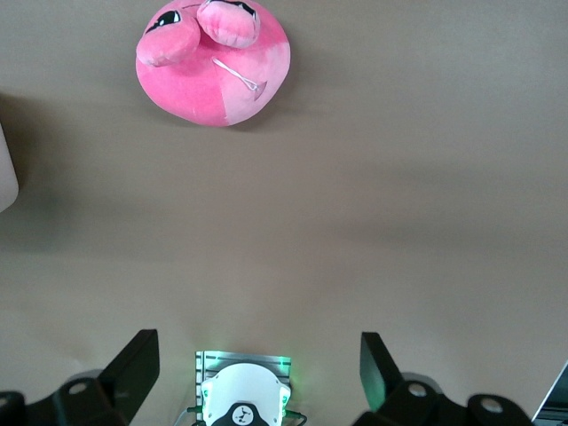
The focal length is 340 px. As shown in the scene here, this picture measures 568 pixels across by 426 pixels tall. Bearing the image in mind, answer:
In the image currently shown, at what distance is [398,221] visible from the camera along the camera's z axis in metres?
0.585

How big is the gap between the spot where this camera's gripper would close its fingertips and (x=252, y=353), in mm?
585

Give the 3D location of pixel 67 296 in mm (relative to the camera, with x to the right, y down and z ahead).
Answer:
(-413, 156, 644)

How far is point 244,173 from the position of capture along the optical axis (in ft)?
1.810

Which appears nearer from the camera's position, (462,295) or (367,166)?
(367,166)

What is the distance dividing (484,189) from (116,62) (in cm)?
60.0

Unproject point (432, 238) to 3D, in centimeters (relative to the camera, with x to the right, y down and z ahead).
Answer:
(25.6, 4.2, 59.9)

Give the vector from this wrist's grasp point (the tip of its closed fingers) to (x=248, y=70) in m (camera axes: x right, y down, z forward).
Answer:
(-0.029, -0.213, 0.201)

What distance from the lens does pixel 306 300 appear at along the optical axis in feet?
2.130

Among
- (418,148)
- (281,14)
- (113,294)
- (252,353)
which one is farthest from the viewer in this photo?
(252,353)

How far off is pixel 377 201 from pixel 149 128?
380 millimetres

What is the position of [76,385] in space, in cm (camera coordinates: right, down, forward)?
(-6.8, 5.5, 11.0)

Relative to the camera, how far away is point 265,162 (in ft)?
1.788

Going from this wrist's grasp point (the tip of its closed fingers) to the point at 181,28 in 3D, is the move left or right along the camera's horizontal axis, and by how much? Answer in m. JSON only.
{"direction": "left", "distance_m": 0.080}

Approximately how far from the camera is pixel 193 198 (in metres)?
0.568

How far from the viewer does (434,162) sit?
546 mm

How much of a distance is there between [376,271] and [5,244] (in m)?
0.662

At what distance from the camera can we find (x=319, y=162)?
1.790ft

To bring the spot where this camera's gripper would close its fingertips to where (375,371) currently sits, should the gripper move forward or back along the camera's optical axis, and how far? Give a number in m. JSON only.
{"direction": "back", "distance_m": 0.043}

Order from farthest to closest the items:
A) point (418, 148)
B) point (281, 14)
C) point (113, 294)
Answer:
point (113, 294)
point (418, 148)
point (281, 14)

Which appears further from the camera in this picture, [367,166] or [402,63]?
[367,166]

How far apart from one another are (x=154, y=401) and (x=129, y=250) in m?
0.382

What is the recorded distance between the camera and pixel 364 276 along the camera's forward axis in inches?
24.76

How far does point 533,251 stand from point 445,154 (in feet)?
0.853

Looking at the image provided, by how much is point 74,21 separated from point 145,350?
51.4 cm

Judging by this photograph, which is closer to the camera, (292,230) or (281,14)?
(281,14)

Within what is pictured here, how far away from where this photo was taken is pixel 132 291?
64.0cm
